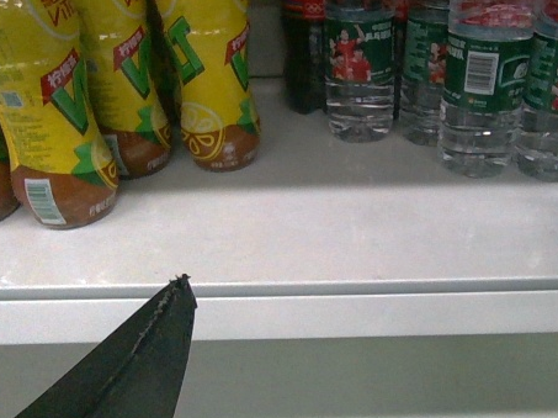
What's the approach-axis offset to the dark cola bottle @ <304, 4> from the fingertips?
Answer:
41.2 cm
Which side of the fingers is the dark cola bottle @ <304, 4> on, and how far over?
Answer:
4.6 cm to the left
